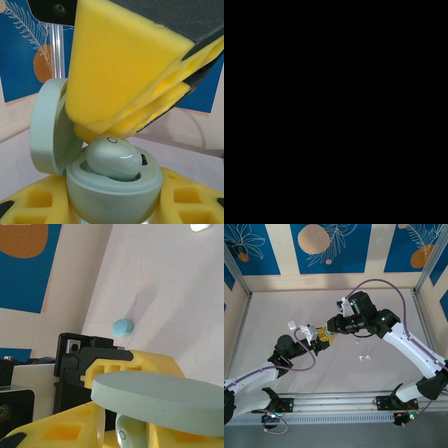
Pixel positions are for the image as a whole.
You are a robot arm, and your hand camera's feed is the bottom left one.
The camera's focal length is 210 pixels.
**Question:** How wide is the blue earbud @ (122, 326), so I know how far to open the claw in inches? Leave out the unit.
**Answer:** 2.2

